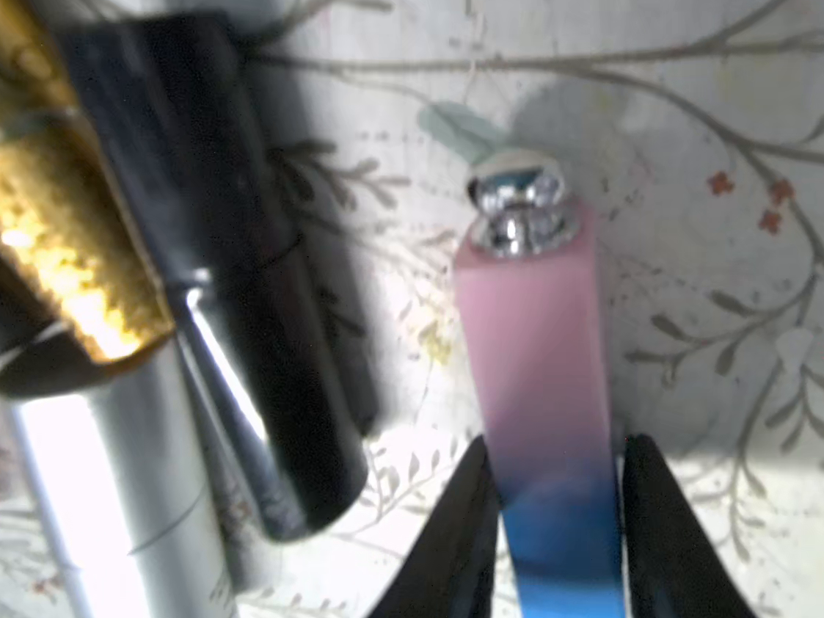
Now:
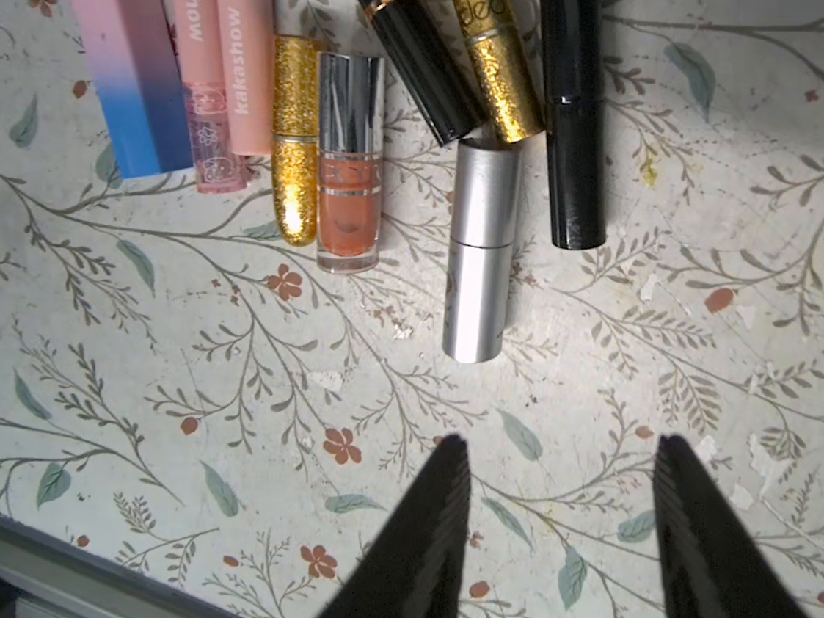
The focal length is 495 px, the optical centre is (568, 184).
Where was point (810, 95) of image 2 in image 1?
[718, 182]
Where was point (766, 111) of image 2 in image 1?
[636, 220]
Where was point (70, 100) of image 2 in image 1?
out of view
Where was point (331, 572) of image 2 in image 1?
out of view
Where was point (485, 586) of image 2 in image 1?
out of view
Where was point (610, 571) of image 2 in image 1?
out of view
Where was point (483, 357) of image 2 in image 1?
out of view
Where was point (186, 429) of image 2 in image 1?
out of view
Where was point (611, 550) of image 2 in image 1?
out of view
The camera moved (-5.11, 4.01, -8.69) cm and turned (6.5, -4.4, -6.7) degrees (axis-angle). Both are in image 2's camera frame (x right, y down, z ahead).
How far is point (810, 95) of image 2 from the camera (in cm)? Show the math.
In image 1: (718, 182)
Lens distortion: small
With the camera's turn undone = (718, 182) rotated by (-6.5, 4.4, 6.7) degrees = (758, 259)
Parallax in y = 259 - 95 = 164 px
Pixels from centre = 259 - 184 = 75 px
Depth = (focal length · move down - pixels from centre · move ahead) / parallax = (495 · 4.01 - 75 · (-8.69)) / 164 = (1984.95 - (-651.75)) / 164 = 2636.7 / 164 = 16.1 cm
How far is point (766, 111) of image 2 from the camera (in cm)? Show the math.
In image 1: (636, 220)
Lens distortion: small
With the camera's turn undone = (636, 220) rotated by (-6.5, 4.4, 6.7) degrees = (668, 288)
Parallax in y = 288 - 111 = 177 px
Pixels from centre = 288 - 184 = 104 px
Depth = (focal length · move down - pixels from centre · move ahead) / parallax = (495 · 4.01 - 104 · (-8.69)) / 177 = (1984.95 - (-903.76)) / 177 = 2888.71 / 177 = 16.3 cm
